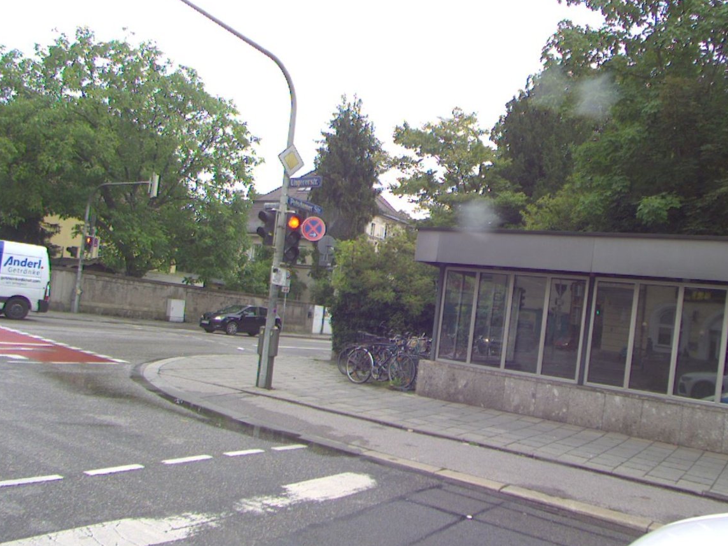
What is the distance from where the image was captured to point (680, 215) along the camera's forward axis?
1344 centimetres

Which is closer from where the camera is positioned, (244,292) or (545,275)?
(545,275)

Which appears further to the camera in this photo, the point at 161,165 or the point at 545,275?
the point at 161,165

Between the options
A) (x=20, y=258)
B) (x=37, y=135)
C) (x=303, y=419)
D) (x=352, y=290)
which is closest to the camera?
(x=303, y=419)

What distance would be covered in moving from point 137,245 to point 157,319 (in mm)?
3564

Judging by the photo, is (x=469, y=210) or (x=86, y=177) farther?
(x=86, y=177)

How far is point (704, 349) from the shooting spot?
12.3 meters

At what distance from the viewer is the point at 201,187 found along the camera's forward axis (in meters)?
36.1

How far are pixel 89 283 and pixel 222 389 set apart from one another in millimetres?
21412

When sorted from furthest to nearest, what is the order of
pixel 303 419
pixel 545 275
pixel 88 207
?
pixel 88 207 > pixel 545 275 > pixel 303 419

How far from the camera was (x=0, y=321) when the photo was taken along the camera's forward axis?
19915 mm

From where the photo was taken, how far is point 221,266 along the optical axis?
36124 mm

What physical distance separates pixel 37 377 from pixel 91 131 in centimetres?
1877

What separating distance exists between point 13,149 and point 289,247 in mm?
18980

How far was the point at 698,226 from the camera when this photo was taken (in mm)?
10752

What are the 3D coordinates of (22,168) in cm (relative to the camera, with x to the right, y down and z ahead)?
(-1310, -381, 2640)

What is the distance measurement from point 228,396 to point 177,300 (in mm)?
23812

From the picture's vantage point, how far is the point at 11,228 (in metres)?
32.5

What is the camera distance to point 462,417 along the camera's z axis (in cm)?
985

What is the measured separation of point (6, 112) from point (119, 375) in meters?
20.0

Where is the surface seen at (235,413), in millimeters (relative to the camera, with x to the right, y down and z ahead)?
(-1767, 1889, 8865)

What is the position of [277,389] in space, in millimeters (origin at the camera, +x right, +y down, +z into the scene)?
(-1521, 1985, 11209)

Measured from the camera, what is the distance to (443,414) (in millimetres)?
9944
